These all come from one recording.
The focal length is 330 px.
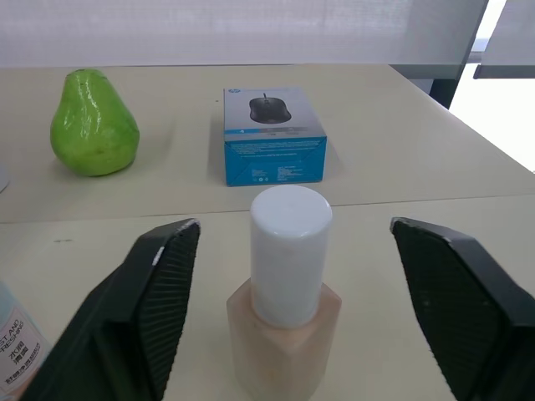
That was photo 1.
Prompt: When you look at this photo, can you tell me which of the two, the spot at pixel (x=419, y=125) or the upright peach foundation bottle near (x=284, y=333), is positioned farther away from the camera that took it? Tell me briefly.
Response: The spot at pixel (x=419, y=125) is the more distant one.

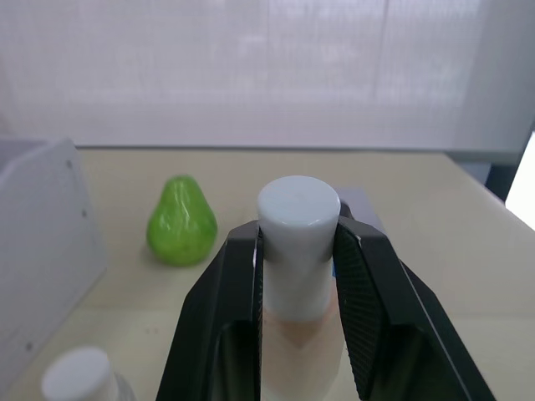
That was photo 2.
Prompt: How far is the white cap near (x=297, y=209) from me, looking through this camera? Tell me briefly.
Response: About 3.6 in.

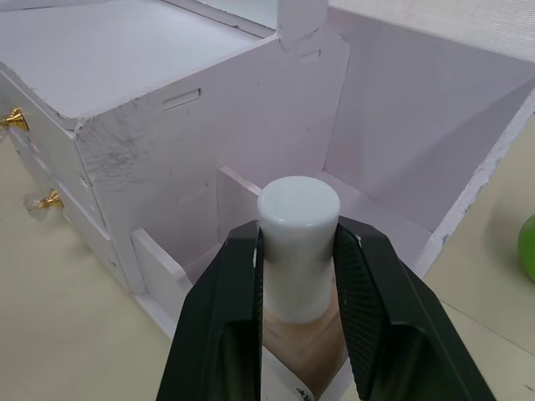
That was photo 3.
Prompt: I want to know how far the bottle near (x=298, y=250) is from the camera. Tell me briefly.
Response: 3.6 in.

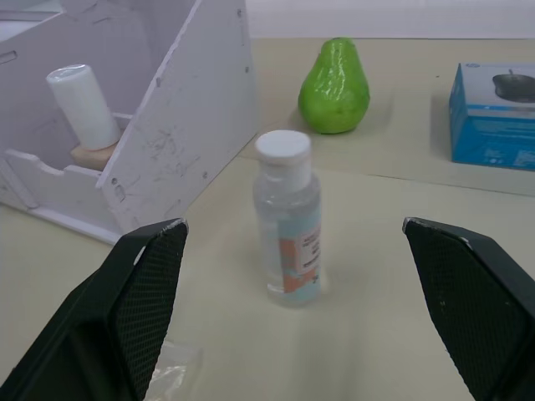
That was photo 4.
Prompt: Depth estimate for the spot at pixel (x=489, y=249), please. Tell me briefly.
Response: Depth: 2.8 in.

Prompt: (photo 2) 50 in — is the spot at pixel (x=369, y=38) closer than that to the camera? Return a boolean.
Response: true

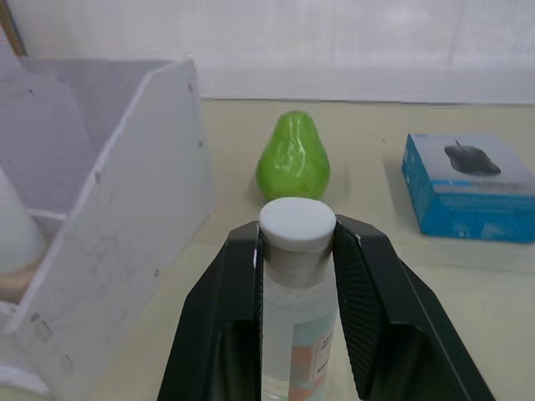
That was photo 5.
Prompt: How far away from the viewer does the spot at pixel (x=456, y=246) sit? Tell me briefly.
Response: Estimated at 10.1 in.

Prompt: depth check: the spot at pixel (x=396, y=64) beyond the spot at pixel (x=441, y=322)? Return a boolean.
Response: true

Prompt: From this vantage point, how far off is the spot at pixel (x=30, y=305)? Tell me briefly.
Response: Somewhere near 5.5 in.

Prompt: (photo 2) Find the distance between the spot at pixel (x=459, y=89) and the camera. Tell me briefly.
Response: Roughly 25.2 in.

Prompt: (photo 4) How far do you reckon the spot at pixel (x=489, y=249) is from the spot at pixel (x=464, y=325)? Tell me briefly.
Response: 0.7 in

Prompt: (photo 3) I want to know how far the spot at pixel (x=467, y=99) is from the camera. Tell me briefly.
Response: The spot at pixel (x=467, y=99) sits about 7.2 in away.

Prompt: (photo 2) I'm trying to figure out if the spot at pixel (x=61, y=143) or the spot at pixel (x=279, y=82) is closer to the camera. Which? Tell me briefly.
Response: That's the spot at pixel (x=61, y=143).

